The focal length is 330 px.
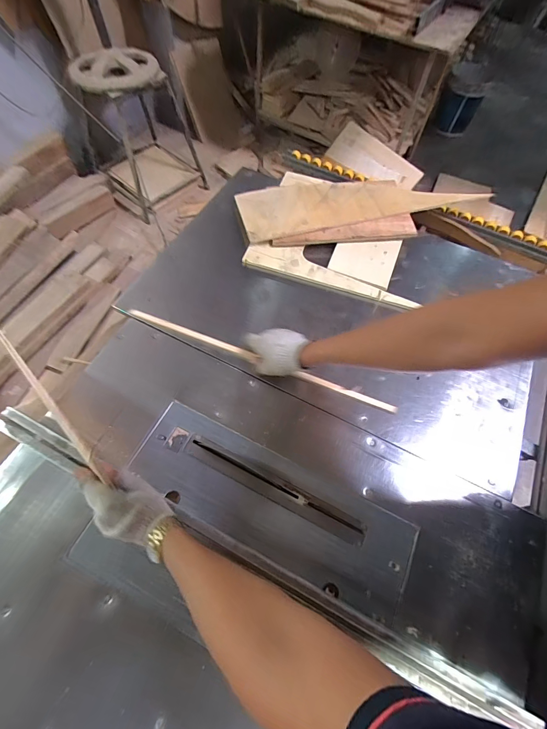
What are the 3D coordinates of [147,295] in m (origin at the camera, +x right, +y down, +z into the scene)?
(-0.277, -0.151, 0.716)

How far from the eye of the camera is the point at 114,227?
1.736 m

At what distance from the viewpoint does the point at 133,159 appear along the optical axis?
1.605 metres

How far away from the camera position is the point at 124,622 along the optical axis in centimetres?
47.4

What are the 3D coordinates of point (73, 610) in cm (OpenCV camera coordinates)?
(-29.1, 35.8, 47.6)

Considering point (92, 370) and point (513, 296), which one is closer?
point (513, 296)

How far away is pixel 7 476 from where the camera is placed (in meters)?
0.545

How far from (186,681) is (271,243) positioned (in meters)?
0.810

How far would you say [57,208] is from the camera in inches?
63.57

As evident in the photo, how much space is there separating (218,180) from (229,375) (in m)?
1.757

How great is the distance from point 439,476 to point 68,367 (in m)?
1.258

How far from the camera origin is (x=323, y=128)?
5.990 feet

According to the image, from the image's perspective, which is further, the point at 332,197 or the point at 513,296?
the point at 332,197

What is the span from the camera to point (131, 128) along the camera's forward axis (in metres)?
1.946

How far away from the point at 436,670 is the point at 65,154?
2.332 m

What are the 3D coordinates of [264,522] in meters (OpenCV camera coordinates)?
(-0.014, 0.257, 0.531)

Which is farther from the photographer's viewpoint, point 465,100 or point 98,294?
point 465,100

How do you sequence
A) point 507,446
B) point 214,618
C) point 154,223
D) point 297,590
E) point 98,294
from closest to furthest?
point 214,618, point 297,590, point 507,446, point 98,294, point 154,223

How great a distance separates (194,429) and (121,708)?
38.0 centimetres

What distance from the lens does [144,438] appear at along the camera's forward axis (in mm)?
590

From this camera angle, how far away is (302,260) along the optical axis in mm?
781

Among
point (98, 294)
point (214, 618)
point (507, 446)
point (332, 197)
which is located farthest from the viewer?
point (98, 294)

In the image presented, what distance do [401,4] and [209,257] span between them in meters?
1.381
